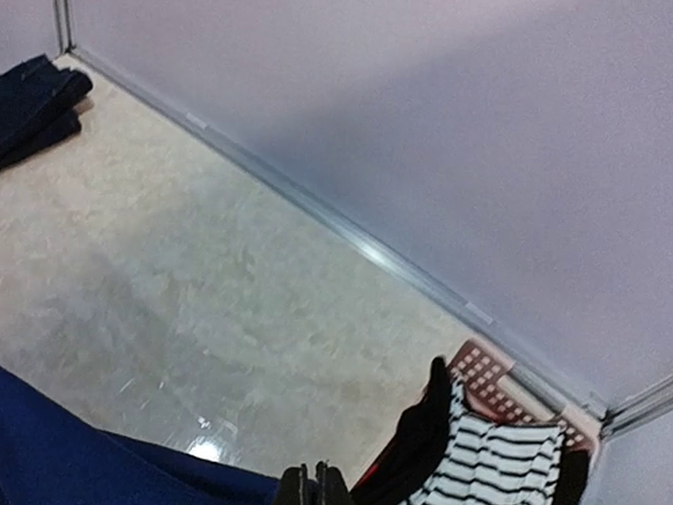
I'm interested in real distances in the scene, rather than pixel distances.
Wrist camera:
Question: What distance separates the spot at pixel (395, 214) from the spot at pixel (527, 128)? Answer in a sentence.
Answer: Measured point to point, the spot at pixel (395, 214) and the spot at pixel (527, 128) are 21.8 centimetres apart.

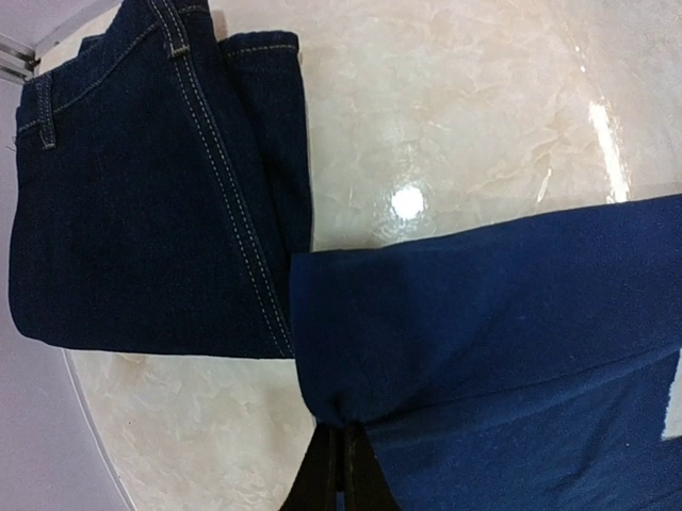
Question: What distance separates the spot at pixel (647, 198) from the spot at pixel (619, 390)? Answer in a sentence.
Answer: Measured point to point, the spot at pixel (647, 198) and the spot at pixel (619, 390) are 13.0 centimetres apart.

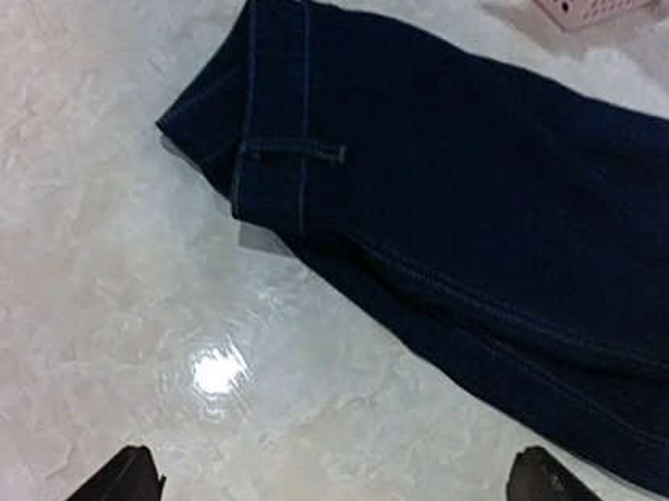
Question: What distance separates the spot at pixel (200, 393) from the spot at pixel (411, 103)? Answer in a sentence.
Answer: Measured point to point, the spot at pixel (200, 393) and the spot at pixel (411, 103) are 21.4 centimetres apart.

